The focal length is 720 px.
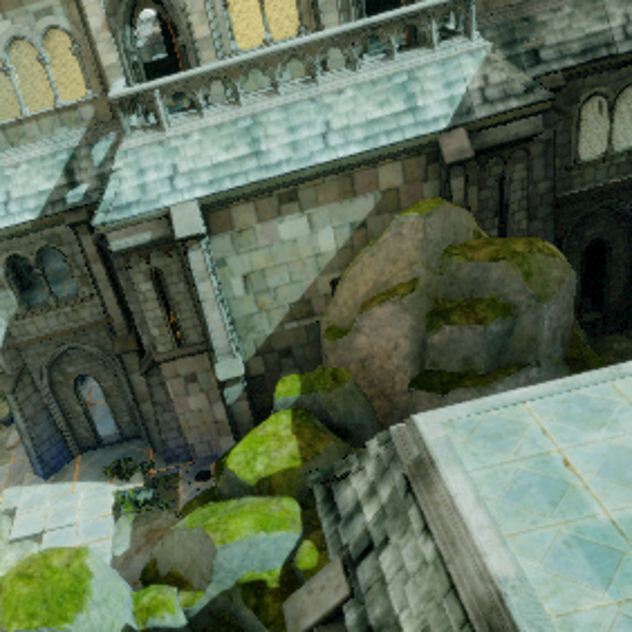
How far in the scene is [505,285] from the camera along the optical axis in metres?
18.0

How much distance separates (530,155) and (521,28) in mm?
3866

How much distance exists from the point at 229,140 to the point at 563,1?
393 inches

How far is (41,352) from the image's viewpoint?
2256 centimetres

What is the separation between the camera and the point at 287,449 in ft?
53.3

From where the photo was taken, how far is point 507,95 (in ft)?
64.4

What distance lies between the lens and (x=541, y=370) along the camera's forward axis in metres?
18.4

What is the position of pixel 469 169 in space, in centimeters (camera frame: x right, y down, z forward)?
(386, -357, 2037)

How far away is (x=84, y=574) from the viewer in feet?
41.7

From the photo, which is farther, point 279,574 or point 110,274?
point 110,274

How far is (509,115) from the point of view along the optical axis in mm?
19639

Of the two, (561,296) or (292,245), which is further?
(292,245)

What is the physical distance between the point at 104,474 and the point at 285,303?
8762 millimetres

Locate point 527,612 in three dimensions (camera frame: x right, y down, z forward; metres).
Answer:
(1.78, 2.53, 5.91)

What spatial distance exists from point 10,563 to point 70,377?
643 cm

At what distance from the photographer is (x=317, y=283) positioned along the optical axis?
20928mm

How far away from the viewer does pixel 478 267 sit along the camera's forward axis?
1807cm

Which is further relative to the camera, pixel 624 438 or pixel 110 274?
pixel 110 274

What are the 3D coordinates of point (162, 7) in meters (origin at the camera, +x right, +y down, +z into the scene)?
(-4.19, -7.86, 20.50)

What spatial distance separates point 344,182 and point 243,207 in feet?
8.83

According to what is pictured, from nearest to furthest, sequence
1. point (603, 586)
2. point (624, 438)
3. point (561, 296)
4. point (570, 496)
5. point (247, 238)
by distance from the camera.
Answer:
point (603, 586) < point (570, 496) < point (624, 438) < point (561, 296) < point (247, 238)

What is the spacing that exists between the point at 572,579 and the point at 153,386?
17318 millimetres

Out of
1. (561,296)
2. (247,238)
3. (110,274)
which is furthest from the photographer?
(110,274)
